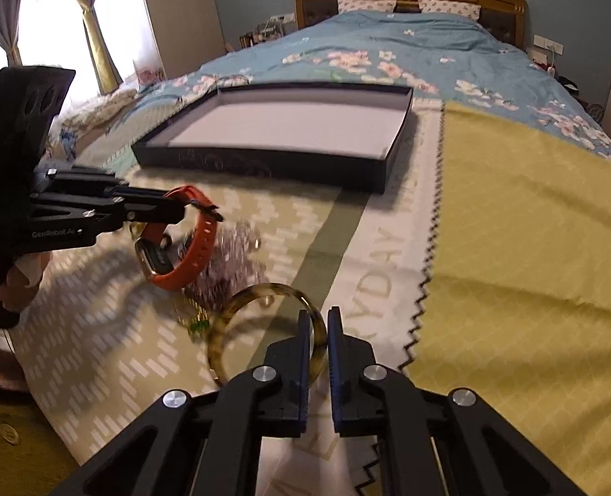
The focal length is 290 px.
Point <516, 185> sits 19.0 cm from the camera.
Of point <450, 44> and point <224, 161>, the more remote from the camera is point <450, 44>.
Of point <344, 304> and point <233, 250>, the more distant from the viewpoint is point <233, 250>.
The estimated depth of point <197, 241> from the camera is 15.1 cm.
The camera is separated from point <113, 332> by 15.3 cm.
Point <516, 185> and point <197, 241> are 24.5 cm apart.
